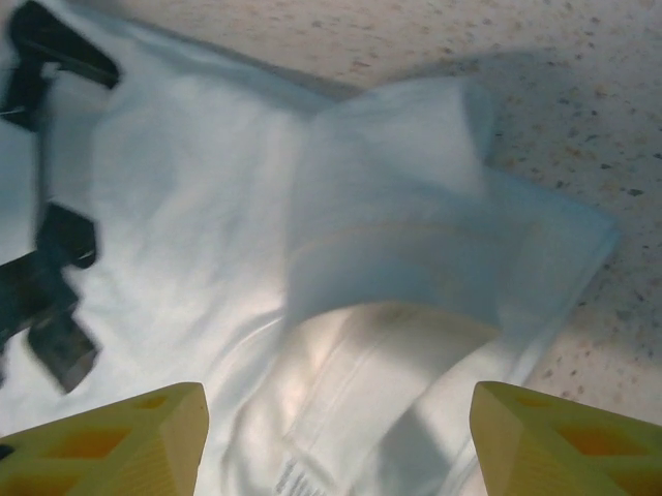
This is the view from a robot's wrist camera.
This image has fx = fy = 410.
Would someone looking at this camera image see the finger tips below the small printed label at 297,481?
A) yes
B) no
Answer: B
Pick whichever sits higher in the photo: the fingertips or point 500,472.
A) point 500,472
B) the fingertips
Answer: B
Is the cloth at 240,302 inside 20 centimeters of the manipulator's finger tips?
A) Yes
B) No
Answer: A
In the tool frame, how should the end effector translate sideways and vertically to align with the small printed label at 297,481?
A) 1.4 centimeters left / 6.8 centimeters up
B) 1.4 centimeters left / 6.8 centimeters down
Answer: B
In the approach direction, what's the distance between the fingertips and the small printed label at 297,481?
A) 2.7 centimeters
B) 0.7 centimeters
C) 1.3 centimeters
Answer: A
